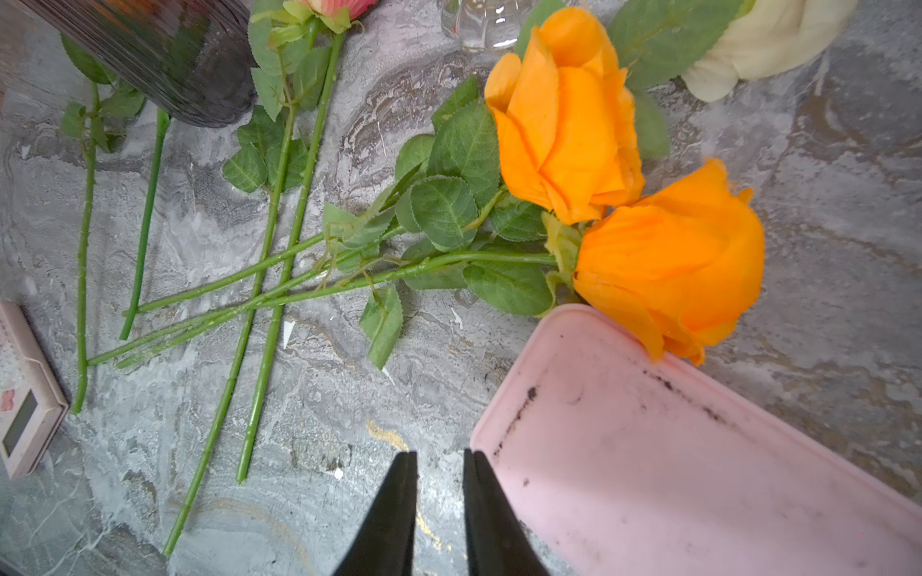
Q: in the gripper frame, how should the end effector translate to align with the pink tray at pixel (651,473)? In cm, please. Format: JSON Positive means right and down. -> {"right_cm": 8.0, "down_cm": 2.9}
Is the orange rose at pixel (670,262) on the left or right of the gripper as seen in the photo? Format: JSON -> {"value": "right"}
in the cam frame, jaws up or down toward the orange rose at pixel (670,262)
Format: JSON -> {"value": "up"}
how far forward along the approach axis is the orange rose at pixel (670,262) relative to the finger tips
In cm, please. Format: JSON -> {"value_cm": 3.8}
